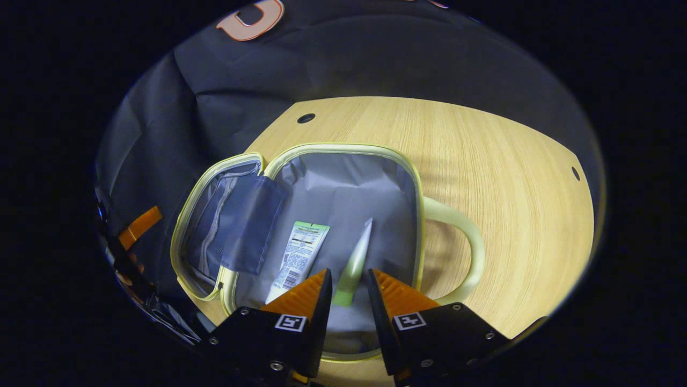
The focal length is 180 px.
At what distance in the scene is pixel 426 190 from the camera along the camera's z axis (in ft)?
0.798

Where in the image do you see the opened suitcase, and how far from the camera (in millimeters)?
[413,177], 183 millimeters

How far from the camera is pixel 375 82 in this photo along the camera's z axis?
0.356 metres

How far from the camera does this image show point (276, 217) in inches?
9.77

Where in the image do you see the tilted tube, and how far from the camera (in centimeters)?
(354,263), 18.2 centimeters

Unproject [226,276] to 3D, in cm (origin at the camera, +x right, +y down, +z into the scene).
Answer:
(-15.0, 10.9, 15.9)

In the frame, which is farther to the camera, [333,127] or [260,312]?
[333,127]

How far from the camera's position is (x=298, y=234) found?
9.33 inches

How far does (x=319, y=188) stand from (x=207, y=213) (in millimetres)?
269

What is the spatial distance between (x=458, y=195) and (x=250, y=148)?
536 millimetres

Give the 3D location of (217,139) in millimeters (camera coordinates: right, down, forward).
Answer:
(-561, -299, 555)

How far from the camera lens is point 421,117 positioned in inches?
13.02

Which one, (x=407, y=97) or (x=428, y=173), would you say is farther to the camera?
(x=407, y=97)

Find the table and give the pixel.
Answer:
[510,177]

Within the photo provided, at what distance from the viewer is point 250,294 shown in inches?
7.07

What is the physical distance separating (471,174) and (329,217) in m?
0.250

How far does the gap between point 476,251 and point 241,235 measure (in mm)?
276

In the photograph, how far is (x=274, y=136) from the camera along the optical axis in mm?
440

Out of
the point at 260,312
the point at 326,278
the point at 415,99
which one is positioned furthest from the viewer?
the point at 415,99

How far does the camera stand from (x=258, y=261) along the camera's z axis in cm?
20.7

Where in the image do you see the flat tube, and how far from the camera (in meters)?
[298, 255], 0.217 meters
